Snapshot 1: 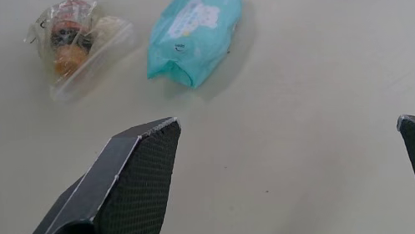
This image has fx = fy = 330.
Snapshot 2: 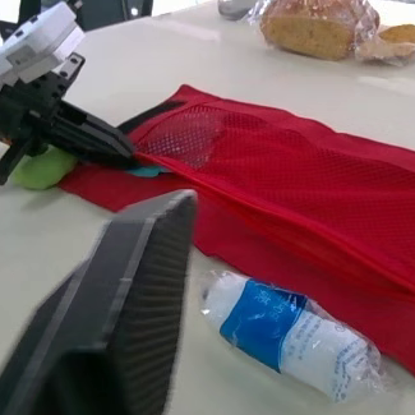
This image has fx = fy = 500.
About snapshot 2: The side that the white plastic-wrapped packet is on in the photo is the right.
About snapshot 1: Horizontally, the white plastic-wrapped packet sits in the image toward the left.
